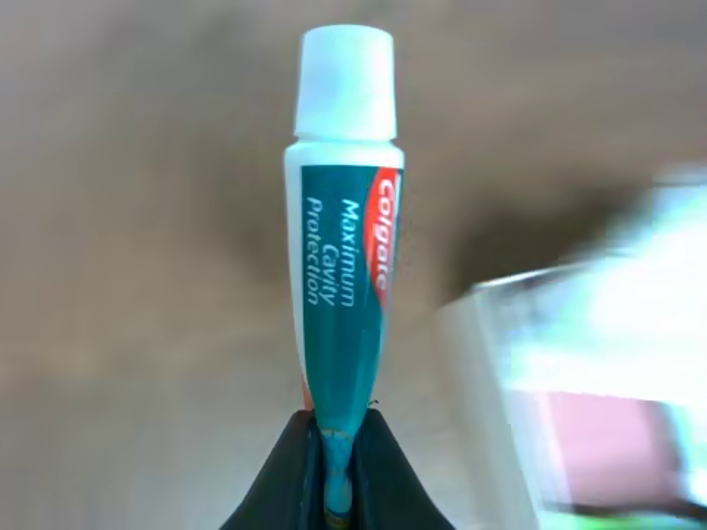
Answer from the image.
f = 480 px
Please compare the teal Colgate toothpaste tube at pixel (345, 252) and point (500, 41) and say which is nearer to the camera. The teal Colgate toothpaste tube at pixel (345, 252).
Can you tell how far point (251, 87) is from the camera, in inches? 15.5in.
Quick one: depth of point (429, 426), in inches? 13.1in.
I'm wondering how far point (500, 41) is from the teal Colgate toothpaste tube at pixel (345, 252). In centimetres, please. 43.1cm.
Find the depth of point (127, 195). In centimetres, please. 35.6cm.
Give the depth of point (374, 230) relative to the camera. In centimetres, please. 8.1cm.
